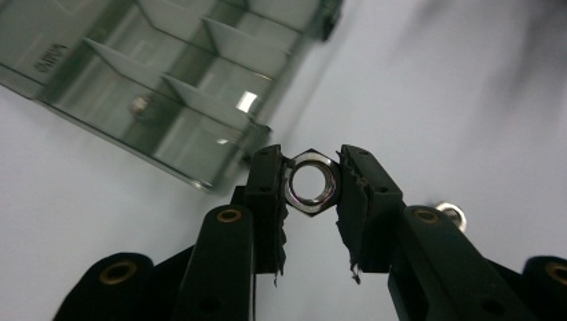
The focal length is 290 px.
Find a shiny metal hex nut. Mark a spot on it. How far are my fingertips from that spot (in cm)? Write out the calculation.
Where the fingertips would meet: pixel (308, 180), depth ≈ 11.4 cm
Shiny metal hex nut: pixel (328, 167), depth ≈ 9.0 cm
Forward = object depth - fingertip depth = 9.0 - 11.4 = -2.4 cm
Right of the fingertips ≈ 0.4 cm
Down from the fingertips ≈ -0.5 cm
Distance = √(forward² + right² + down²) = √((-2.4)² + 0.4² + (-0.5)²) = 2.5 cm
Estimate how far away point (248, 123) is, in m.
0.172
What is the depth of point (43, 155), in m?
0.211
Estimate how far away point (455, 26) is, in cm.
23.1
